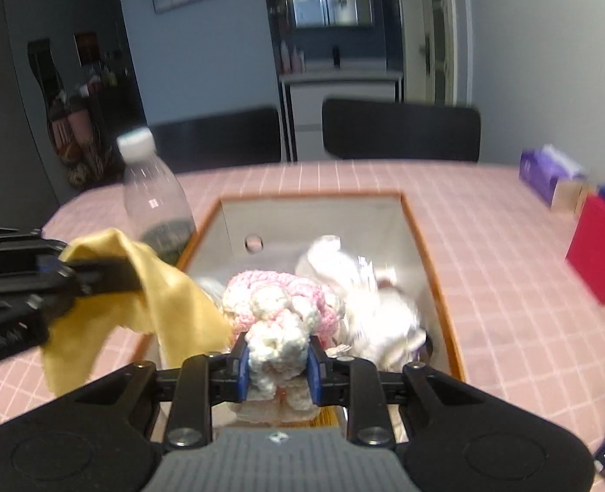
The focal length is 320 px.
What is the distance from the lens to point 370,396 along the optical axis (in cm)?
7.3

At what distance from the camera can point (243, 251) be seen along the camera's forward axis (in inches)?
16.21

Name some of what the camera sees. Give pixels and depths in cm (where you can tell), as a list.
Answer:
- purple tissue pack (545, 173): 52.1 cm
- red box (602, 255)
- wood-rimmed open box (415, 229): 29.7 cm
- pink checked tablecloth (502, 285): 37.4 cm
- clear plastic bottle (156, 199)

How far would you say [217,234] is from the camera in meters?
0.357

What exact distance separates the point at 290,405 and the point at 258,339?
0.117ft

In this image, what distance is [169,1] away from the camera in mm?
1450

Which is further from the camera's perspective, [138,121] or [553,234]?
[138,121]

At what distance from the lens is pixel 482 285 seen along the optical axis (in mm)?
379

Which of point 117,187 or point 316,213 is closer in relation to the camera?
point 316,213

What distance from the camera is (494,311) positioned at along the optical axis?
341mm

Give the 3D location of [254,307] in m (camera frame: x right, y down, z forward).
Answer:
(-0.020, 0.026, 0.135)

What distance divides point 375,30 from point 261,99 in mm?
1123

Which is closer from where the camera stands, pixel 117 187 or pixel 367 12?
pixel 117 187

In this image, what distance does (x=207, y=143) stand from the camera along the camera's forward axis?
777 mm

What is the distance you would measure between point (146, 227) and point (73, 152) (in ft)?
9.711

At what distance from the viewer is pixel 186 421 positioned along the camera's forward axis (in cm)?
5.8

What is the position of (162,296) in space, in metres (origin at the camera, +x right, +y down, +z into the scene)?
(-0.066, 0.023, 0.142)

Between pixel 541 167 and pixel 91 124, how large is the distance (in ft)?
10.801
